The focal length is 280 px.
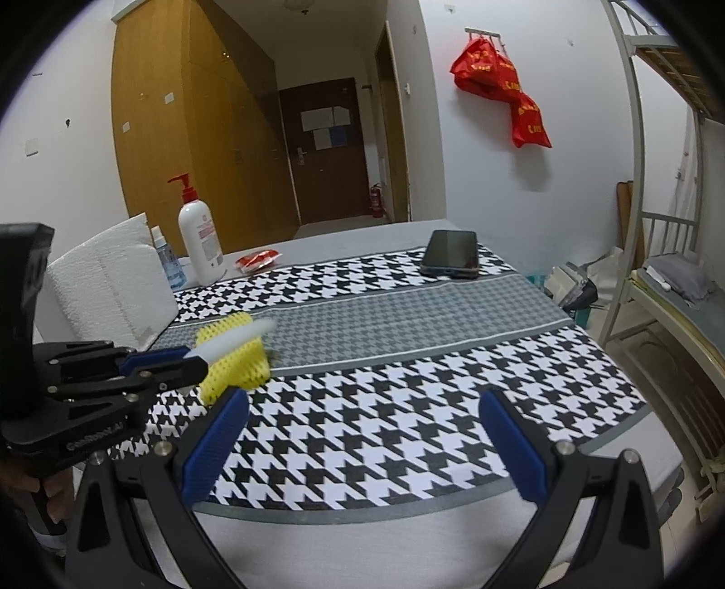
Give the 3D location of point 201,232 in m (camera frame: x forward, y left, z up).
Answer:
(0.387, 0.264, 0.125)

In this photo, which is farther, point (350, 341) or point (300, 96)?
point (300, 96)

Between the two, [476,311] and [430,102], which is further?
[430,102]

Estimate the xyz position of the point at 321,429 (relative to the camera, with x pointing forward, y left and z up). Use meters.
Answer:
(0.174, 0.028, -0.082)

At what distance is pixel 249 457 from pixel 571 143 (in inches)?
72.74

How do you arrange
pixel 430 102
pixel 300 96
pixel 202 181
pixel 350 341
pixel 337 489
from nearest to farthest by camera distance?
1. pixel 337 489
2. pixel 350 341
3. pixel 430 102
4. pixel 202 181
5. pixel 300 96

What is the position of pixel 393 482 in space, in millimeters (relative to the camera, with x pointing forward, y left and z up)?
(135, -18, -99)

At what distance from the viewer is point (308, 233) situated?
3.375 m

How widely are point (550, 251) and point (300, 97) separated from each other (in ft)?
11.490

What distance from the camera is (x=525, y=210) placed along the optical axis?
1250mm

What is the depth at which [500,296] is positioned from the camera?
0.284 meters

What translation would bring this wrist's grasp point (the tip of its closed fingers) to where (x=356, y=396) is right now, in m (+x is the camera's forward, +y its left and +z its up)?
(0.067, 0.005, -0.028)

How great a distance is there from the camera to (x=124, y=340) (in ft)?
0.778

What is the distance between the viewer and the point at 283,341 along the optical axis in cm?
26.5

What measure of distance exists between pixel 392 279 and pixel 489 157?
1188 millimetres

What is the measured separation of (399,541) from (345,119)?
3983mm

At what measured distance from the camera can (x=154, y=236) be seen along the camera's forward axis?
39.6cm

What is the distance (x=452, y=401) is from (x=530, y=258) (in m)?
1.568

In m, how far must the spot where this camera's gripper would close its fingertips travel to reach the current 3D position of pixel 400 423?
0.062

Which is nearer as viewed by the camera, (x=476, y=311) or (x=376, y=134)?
(x=476, y=311)

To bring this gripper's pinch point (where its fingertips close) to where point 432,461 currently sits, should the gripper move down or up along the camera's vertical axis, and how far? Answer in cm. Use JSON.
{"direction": "down", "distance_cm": 5.4}

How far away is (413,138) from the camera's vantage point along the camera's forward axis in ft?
5.050

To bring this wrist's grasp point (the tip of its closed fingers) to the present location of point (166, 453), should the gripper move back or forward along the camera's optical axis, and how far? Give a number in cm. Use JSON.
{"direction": "back", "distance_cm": 7.0}

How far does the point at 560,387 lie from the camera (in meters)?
0.166

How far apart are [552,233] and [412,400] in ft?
5.381

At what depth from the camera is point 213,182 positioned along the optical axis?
1.384m

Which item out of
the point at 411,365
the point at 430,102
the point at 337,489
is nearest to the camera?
the point at 337,489
